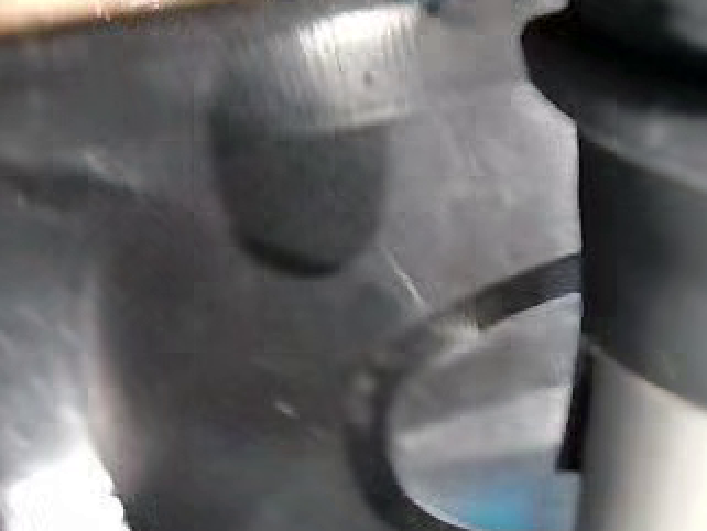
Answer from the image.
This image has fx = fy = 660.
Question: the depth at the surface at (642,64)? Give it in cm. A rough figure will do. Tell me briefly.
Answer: The camera is 5 centimetres from the surface at (642,64).

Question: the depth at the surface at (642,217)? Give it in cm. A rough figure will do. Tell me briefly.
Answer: The camera is 5 centimetres from the surface at (642,217).

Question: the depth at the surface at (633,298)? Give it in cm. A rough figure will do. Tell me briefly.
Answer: The camera is 6 centimetres from the surface at (633,298).

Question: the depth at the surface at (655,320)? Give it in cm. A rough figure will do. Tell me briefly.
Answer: The camera is 6 centimetres from the surface at (655,320).

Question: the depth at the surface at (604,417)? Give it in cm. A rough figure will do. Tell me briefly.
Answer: The camera is 7 centimetres from the surface at (604,417).

